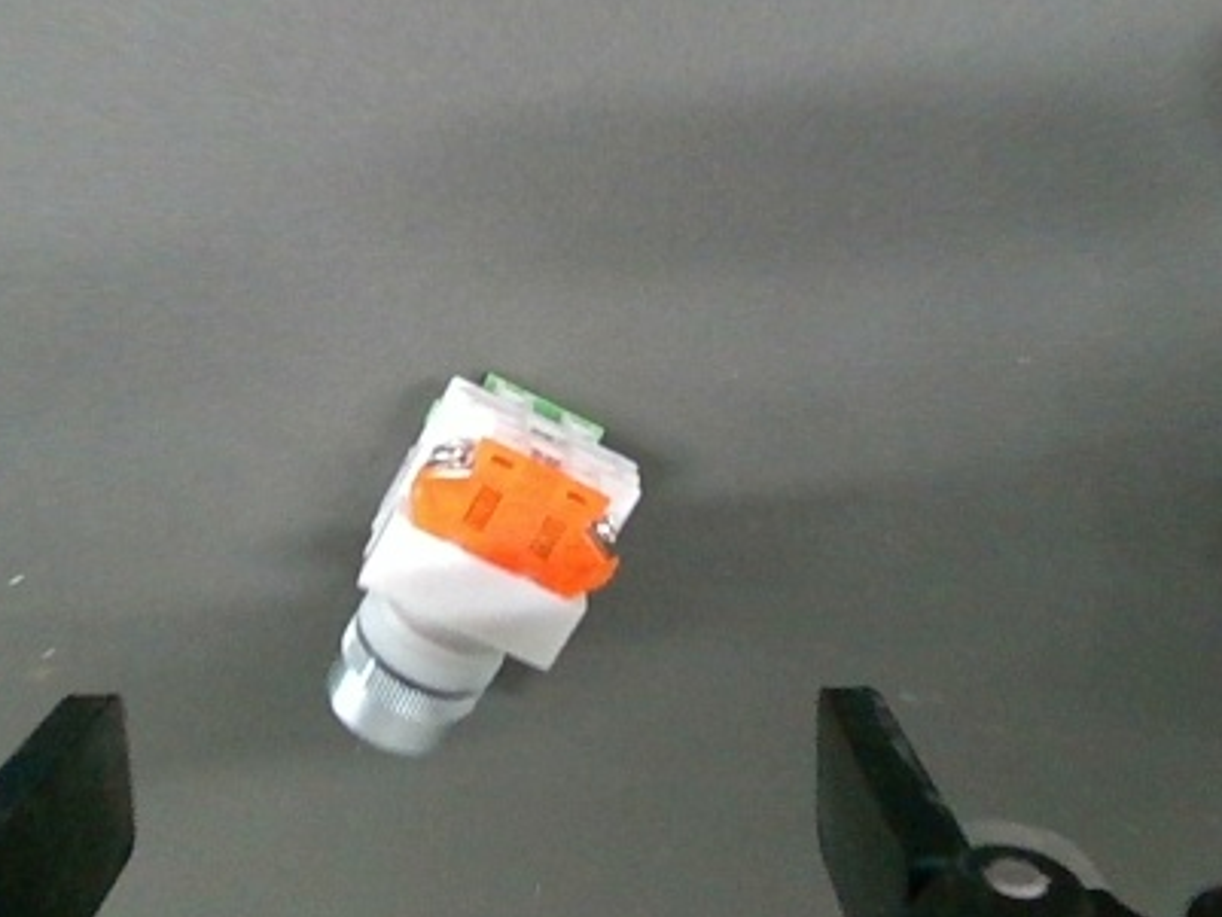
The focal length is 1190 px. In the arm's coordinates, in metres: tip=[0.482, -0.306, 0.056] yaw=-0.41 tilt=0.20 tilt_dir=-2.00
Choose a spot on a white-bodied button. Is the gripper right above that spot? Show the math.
White-bodied button: at (483, 574)
Where the gripper would land: (491, 628)
Offset right in the image ≈ -0.001 m
Offset up in the image ≈ 0.009 m
Image right, in the arm's axes = (cos(yaw), sin(yaw)) = (cos(-0.41), sin(-0.41)) = (0.917, -0.399)
Image up, in the arm's axes = (-sin(yaw), cos(yaw)) = (0.399, 0.917)
Move = offset right · image right + offset up · image up = -0.001 · (0.917, -0.399) + 0.009 · (0.399, 0.917) = (0.003, 0.009) m
Target = tip + move = (0.482, -0.306) + (0.003, 0.009) = (0.485, -0.297) m
Distance to move = √(0.003² + 0.009²) = 0.009 m
Lined up (within 0.02 m)? 0.009 < 0.02, so yes
